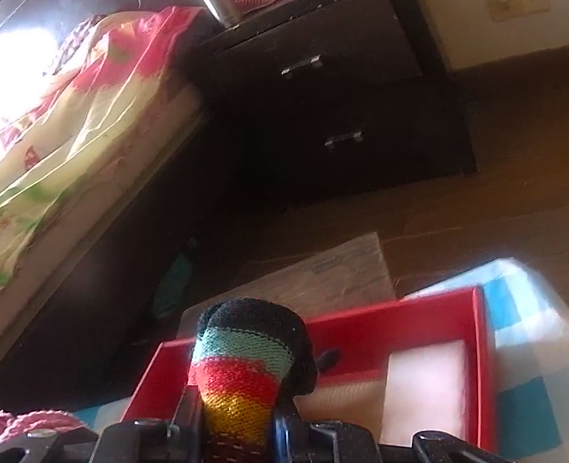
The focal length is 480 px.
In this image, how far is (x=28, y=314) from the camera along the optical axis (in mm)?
648

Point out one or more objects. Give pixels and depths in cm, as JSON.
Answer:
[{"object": "rainbow striped knitted glove", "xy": [244, 361], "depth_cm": 12.4}, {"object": "red box", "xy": [482, 355], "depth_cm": 25.5}]

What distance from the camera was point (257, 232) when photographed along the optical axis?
123.5 cm

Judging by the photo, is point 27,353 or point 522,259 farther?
point 522,259

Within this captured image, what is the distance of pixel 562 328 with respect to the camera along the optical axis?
12.22 inches

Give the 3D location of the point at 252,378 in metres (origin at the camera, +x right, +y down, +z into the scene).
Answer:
(-0.008, 0.037, 0.120)

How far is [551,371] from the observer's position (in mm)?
289

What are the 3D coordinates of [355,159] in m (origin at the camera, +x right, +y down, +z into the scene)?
(0.162, -0.165, 1.087)

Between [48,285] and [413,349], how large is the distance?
0.58 m

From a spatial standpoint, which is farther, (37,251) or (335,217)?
(335,217)

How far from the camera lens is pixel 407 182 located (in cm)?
108.3

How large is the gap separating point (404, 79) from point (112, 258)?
0.66 m

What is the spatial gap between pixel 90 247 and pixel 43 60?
1099mm

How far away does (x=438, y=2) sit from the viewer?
115.1cm

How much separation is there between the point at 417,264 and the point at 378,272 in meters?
0.40

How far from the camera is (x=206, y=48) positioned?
1025 mm

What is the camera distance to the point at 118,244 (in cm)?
81.9

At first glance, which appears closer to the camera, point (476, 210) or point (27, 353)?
point (27, 353)
